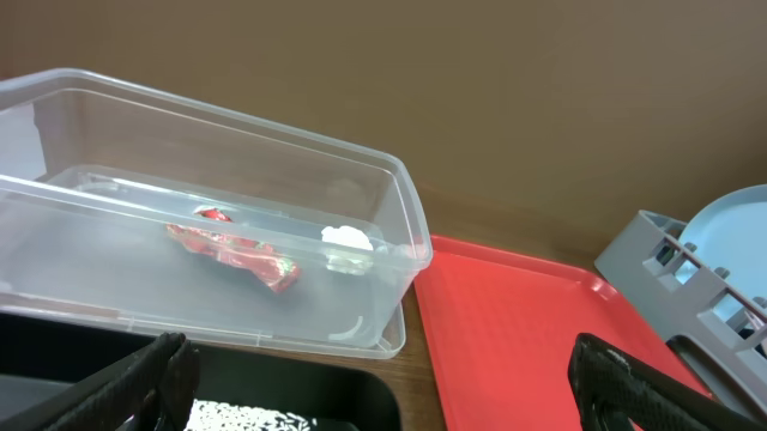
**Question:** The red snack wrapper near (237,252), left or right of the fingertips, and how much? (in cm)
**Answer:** Left 8.8 cm.

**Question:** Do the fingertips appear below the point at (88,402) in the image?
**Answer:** No.

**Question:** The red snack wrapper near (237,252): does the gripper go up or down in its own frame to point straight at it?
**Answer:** Down.

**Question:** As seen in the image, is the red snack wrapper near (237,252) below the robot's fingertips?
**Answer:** No.

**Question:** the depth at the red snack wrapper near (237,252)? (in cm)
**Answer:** 23.4 cm.

